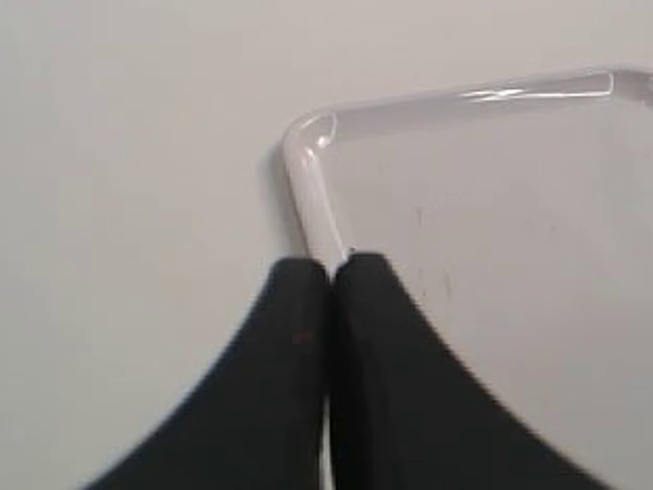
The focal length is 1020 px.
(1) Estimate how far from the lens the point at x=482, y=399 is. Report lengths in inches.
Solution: 3.4in.
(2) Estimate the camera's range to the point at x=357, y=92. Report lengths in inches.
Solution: 19.7in.
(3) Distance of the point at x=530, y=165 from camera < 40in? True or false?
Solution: True.
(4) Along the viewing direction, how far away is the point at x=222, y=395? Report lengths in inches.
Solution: 3.4in.
